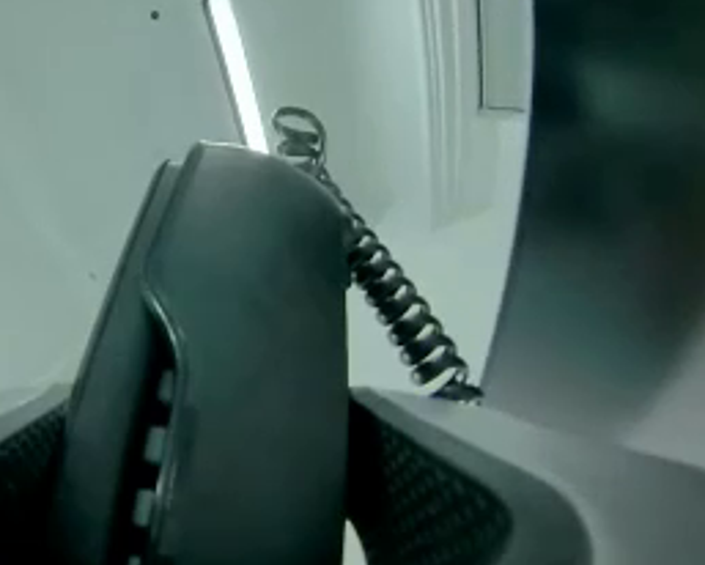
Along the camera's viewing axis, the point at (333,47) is 326 cm out.
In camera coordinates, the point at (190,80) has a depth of 251 cm.
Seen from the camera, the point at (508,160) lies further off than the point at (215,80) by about 90 cm.
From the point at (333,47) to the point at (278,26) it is 56 cm.
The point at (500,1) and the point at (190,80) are 243 cm apart.
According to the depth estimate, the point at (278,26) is 288 cm from the camera.
